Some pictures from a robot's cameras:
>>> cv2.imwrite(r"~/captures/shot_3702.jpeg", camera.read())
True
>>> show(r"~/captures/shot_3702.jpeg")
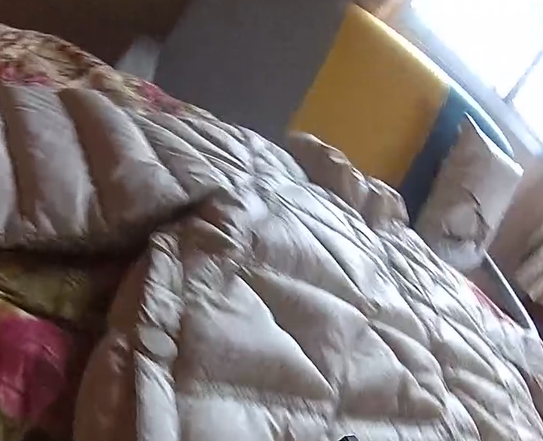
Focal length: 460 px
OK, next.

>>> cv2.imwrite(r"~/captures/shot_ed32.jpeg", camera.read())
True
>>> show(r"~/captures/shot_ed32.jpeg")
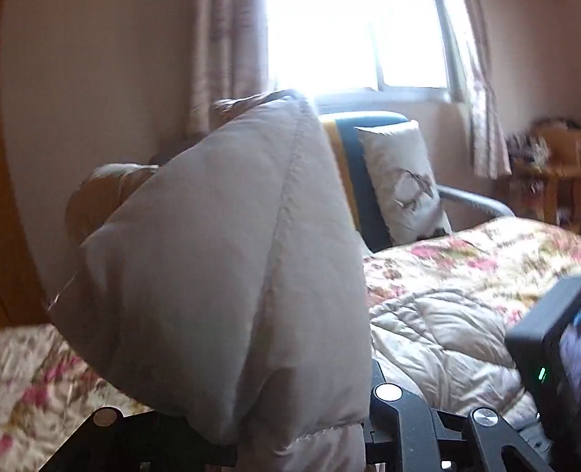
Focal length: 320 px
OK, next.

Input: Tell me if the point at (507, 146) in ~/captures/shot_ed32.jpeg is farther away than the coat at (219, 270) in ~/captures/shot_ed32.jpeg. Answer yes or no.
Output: yes
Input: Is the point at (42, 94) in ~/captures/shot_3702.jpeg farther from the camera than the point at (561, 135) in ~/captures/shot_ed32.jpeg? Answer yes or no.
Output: no
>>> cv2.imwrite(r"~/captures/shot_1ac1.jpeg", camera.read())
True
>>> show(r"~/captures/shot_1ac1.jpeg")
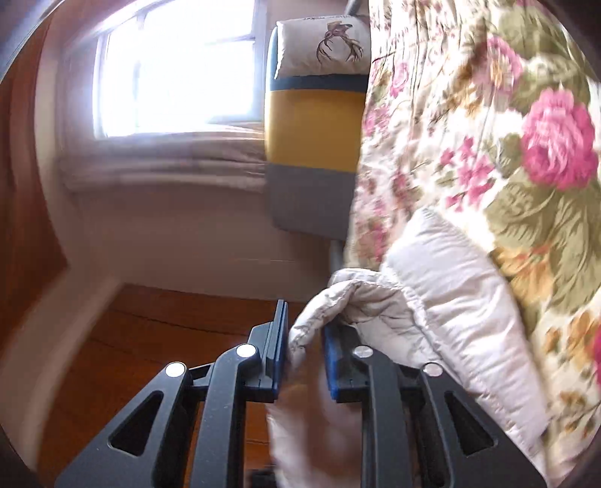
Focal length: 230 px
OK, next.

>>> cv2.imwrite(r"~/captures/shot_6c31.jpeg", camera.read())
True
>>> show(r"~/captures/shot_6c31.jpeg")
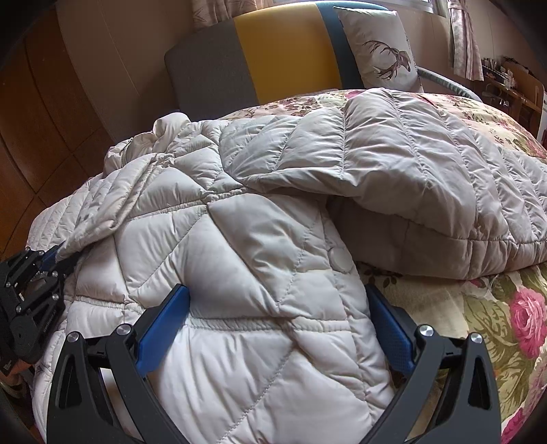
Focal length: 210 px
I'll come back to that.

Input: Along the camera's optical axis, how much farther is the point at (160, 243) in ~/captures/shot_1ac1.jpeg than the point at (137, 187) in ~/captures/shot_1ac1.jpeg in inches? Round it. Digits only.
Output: 11
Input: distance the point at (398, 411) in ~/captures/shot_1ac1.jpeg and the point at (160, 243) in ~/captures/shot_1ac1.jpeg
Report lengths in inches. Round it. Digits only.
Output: 78
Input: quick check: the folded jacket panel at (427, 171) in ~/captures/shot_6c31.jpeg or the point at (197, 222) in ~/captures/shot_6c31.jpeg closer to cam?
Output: folded jacket panel at (427, 171) in ~/captures/shot_6c31.jpeg
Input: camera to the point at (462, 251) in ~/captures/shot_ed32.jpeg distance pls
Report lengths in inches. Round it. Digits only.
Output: 25
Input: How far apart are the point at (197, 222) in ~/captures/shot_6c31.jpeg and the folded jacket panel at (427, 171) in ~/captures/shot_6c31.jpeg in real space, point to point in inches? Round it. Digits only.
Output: 5
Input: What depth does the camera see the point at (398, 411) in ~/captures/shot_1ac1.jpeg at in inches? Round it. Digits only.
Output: 2
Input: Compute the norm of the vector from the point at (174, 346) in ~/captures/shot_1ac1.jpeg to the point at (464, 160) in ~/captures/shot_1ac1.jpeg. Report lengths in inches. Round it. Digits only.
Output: 70
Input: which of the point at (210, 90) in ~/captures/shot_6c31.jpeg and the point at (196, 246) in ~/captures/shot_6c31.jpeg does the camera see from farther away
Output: point at (210, 90) in ~/captures/shot_6c31.jpeg
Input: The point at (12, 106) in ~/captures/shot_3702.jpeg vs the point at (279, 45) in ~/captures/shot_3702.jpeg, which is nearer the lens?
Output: point at (12, 106) in ~/captures/shot_3702.jpeg
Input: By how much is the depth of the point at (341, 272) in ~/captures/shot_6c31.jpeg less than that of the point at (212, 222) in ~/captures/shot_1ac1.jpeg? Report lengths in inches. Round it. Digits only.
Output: 58
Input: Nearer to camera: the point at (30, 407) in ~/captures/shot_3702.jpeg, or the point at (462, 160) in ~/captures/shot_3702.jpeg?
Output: point at (30, 407) in ~/captures/shot_3702.jpeg
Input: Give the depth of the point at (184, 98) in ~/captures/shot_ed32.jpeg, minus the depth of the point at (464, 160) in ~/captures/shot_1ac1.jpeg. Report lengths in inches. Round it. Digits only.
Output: 46
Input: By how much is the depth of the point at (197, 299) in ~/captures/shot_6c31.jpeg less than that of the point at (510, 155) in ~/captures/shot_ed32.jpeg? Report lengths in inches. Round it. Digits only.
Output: 61
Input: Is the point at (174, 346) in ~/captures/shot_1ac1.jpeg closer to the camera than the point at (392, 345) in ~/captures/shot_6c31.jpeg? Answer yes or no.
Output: no
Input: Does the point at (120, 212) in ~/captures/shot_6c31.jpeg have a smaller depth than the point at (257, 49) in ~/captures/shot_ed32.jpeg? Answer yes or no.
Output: yes
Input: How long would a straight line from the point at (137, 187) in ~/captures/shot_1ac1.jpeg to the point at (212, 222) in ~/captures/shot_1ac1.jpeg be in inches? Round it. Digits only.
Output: 26
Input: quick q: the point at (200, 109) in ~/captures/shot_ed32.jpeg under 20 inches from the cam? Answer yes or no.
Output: no
